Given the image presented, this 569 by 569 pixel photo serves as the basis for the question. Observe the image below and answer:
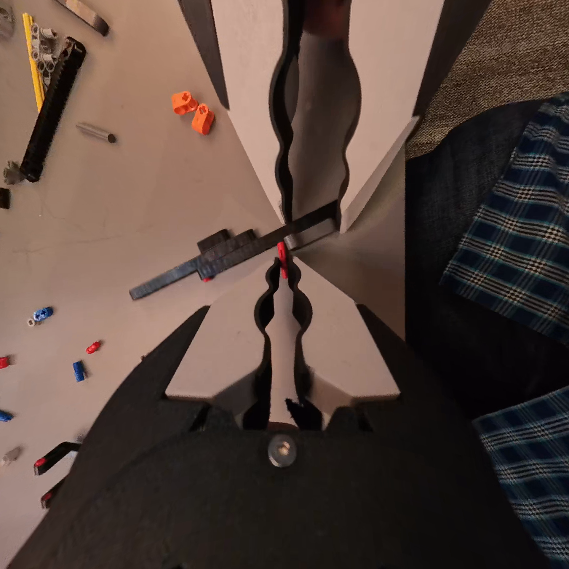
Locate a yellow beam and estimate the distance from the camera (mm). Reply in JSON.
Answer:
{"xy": [32, 61], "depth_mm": 170}

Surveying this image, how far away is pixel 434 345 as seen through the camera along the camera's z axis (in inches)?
7.32

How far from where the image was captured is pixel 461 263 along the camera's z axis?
0.531 ft

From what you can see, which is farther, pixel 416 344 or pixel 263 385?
pixel 416 344

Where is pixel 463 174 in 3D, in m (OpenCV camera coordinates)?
(0.127, -0.078, 0.168)

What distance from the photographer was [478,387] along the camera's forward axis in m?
0.19

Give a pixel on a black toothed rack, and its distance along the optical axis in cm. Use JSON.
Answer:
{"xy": [52, 108], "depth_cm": 16.9}

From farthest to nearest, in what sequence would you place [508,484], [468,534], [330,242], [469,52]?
[469,52]
[508,484]
[330,242]
[468,534]

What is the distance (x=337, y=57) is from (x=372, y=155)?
0.292 ft

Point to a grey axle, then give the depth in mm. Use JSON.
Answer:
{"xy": [95, 132], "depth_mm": 166}

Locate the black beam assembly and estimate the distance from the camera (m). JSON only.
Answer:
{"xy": [221, 261], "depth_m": 0.157}

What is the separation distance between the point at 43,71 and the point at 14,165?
7.2 centimetres

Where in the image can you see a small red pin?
(281, 257)

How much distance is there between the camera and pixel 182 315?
0.17 metres

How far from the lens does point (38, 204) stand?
18.8 centimetres

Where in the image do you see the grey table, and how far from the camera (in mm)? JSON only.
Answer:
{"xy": [138, 200], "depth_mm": 171}

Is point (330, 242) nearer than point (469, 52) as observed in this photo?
Yes

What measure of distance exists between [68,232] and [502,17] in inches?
46.10

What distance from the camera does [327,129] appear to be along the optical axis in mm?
142

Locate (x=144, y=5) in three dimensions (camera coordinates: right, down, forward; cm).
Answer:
(-9.2, -18.2, 15.6)

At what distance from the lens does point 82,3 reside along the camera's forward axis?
156mm

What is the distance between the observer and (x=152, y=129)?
0.537 ft

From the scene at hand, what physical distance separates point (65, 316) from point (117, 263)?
0.07m
